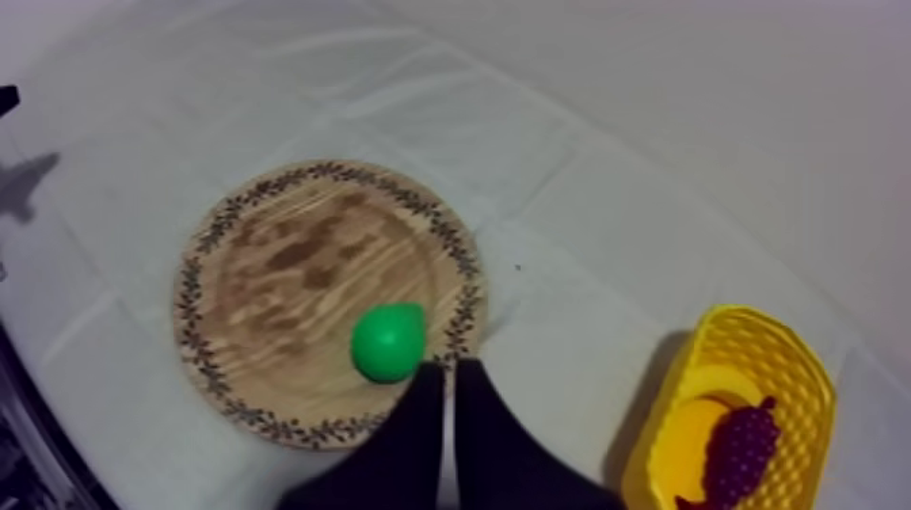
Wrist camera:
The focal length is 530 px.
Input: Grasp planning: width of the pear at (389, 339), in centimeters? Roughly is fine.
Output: Looks like 6 centimeters.
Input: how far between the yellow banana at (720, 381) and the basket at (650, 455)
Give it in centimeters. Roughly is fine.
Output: I'd say 15 centimeters.
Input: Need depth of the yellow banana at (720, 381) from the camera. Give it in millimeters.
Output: I'd estimate 455 millimeters.
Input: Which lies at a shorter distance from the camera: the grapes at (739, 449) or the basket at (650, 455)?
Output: I'd say the basket.
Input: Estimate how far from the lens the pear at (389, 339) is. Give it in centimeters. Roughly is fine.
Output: Estimated at 41 centimeters.
